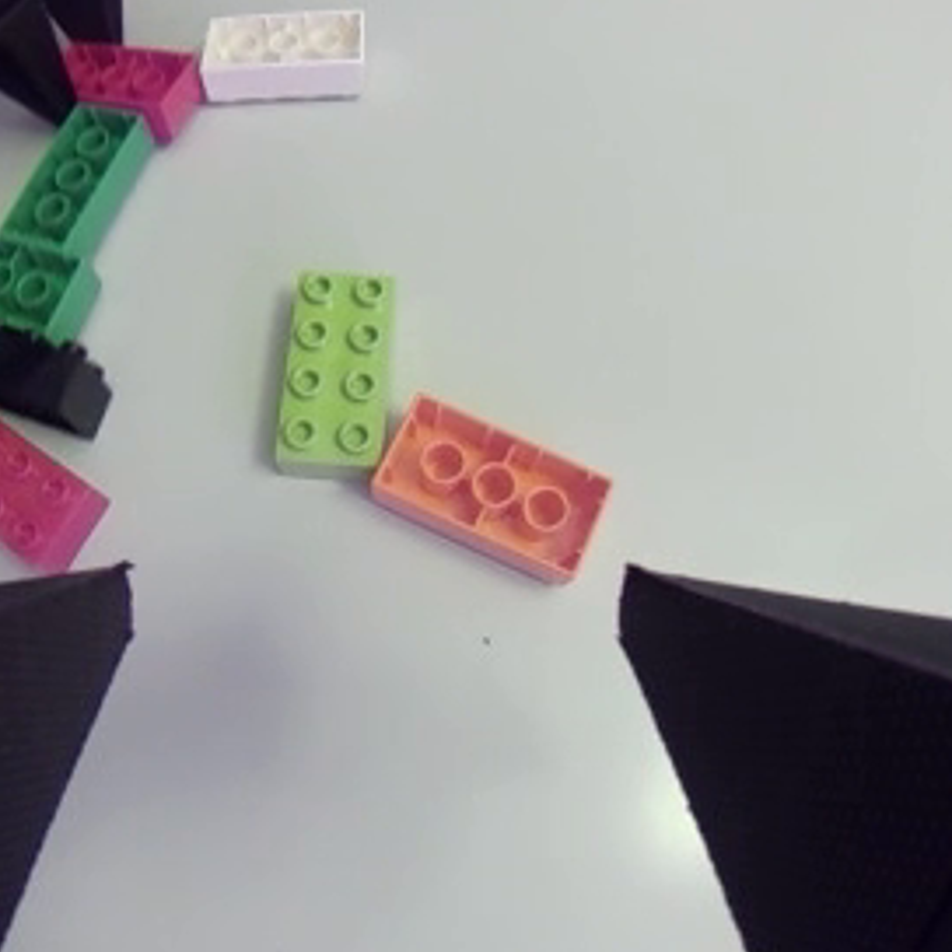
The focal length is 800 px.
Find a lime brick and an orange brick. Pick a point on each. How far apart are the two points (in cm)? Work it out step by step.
Lime brick: pixel (341, 365), depth ≈ 23.9 cm
Orange brick: pixel (491, 481), depth ≈ 22.8 cm
Gap across the image ≈ 5.5 cm
Depth gap = 23.9 − 22.8 = 1.1 cm
Total distance = √(gap across the image² + depth gap²) = √(5.5² + 1.1²) = 5.6 cm
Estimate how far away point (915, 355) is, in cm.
25.7
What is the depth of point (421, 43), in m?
0.316
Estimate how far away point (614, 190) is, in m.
0.285
